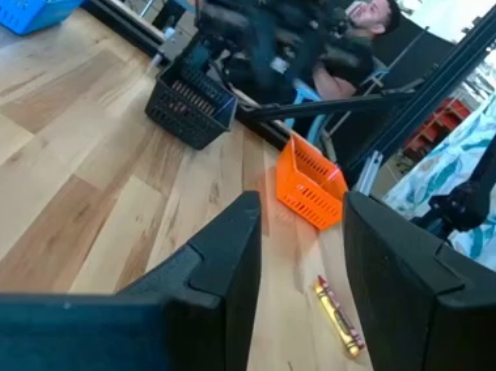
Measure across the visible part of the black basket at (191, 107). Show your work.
Actual size ≈ 10.6 cm
Opposite edges: (155, 82), (228, 129)
Size in pixels = √((228 - 155)² + (129 - 82)²) = 87 px
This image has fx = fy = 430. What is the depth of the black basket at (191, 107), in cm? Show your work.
Distance = focal length × actual size / size in pixels = 430 × 10.6 / 87 = 52.4 cm
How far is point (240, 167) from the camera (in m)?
0.62
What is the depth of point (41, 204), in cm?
31.5
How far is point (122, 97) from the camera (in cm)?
53.7
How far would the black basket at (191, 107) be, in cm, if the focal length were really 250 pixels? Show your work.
Distance = focal length × actual size / size in pixels = 250 × 10.6 / 87 = 30.5 cm
